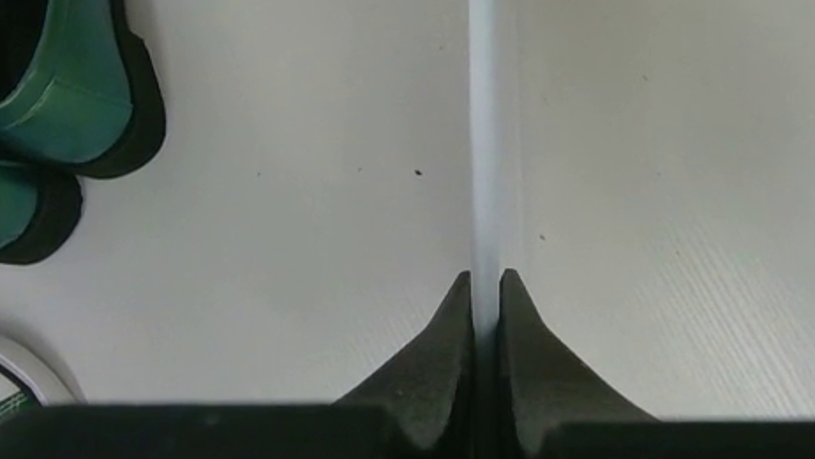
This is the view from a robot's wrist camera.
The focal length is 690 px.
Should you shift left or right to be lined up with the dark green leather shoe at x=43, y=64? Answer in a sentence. The dark green leather shoe at x=43, y=64 lies to the gripper's left.
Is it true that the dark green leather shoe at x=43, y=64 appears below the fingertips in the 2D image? No.
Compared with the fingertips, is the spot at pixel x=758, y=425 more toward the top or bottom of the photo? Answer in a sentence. The spot at pixel x=758, y=425 is nearer the bottom of the photo than the fingertips.
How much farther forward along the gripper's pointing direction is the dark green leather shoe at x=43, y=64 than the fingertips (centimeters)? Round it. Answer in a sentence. The approach depth from the fingertips to the dark green leather shoe at x=43, y=64 is about 20 centimeters.
